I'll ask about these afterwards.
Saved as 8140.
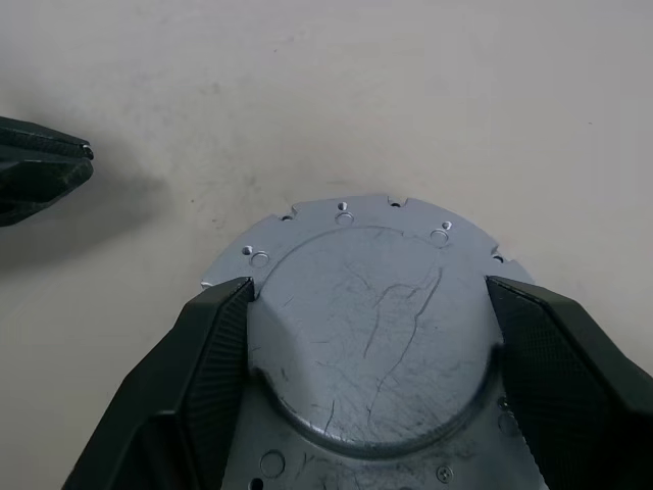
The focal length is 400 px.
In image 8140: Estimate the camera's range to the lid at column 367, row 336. 0.088 meters
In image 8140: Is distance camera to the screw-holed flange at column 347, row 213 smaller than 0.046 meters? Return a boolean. false
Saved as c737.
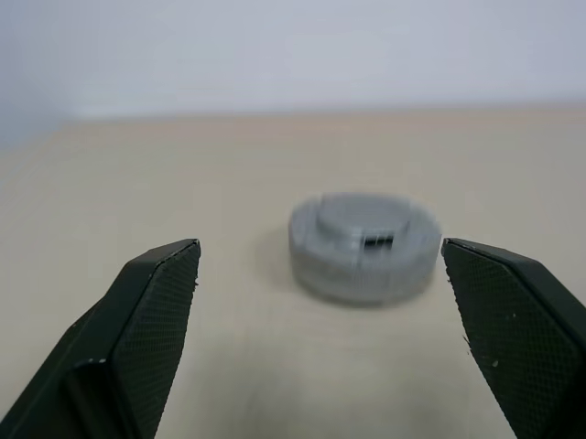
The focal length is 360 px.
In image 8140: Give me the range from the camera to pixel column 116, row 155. 0.172 meters
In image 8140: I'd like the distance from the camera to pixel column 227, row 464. 0.077 meters
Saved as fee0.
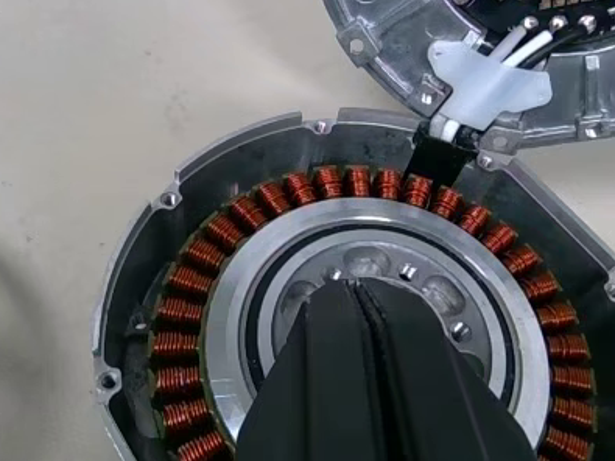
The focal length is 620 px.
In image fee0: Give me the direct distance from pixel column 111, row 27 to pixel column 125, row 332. 0.101 meters
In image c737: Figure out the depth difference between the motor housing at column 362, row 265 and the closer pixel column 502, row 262 0.104 meters
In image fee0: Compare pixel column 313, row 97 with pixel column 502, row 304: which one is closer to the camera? pixel column 502, row 304
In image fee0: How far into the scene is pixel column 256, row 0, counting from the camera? 0.179 meters
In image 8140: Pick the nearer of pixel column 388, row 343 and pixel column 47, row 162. pixel column 388, row 343
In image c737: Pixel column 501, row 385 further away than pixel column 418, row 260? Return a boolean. false
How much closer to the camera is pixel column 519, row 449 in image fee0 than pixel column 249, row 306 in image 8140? 0.031 meters
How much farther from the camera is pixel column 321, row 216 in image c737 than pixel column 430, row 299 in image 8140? 0.115 meters
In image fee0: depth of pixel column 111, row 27 0.166 meters
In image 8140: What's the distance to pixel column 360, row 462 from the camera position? 0.076 meters
